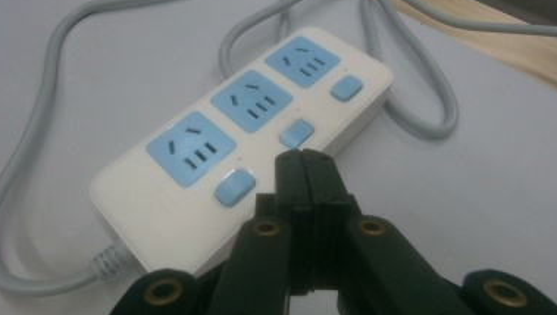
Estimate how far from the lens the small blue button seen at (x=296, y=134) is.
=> 16.3 centimetres
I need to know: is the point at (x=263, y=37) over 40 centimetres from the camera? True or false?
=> false
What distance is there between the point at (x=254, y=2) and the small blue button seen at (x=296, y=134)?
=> 16.7 centimetres
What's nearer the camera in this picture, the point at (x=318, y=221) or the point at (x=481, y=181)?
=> the point at (x=318, y=221)
